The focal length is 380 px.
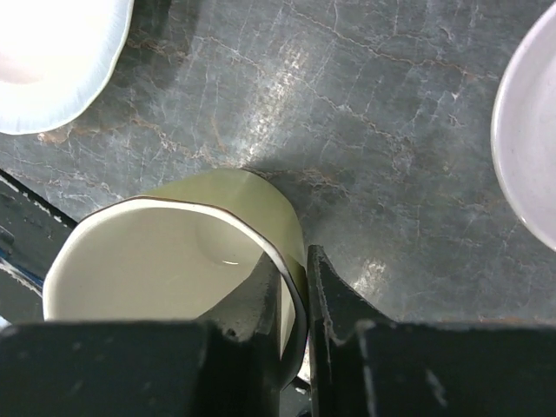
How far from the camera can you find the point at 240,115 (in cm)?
21.8

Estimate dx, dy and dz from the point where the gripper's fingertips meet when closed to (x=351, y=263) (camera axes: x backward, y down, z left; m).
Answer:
(-0.067, 0.015, -0.036)

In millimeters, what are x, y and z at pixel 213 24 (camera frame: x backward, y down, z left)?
(-212, -103, 36)

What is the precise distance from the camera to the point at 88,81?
20.7cm

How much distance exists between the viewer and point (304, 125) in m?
0.21

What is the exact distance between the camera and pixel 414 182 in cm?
19.4

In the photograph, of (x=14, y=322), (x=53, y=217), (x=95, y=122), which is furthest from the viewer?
(x=14, y=322)

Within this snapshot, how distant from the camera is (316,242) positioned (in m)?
0.22

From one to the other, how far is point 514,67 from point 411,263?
0.11 meters

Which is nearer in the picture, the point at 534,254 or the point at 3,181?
the point at 534,254

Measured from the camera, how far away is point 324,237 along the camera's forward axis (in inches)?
8.58

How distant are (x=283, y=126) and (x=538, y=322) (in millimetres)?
173

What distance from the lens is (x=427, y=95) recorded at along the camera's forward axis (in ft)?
0.60

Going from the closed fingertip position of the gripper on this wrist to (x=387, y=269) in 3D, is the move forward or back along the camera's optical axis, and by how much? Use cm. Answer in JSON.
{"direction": "forward", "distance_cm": 6.0}

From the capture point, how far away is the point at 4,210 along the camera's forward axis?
297mm

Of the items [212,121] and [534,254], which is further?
[212,121]

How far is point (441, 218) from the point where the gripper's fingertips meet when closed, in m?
0.09

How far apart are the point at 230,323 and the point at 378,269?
152 mm

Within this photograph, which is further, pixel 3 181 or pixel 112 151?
pixel 3 181

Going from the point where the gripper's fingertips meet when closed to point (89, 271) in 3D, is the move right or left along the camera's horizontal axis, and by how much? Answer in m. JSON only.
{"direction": "left", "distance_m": 0.075}

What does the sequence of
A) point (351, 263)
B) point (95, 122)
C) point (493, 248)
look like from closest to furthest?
point (493, 248) < point (351, 263) < point (95, 122)

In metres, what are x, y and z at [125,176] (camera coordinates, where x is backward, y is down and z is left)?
(-0.255, -0.021, 0.101)

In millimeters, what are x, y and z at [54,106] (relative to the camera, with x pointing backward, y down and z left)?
(-219, -58, 126)

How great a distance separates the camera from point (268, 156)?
0.716 feet

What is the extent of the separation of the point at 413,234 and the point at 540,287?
0.227ft

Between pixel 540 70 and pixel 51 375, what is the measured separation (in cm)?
19.3

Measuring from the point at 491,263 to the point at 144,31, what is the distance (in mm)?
236
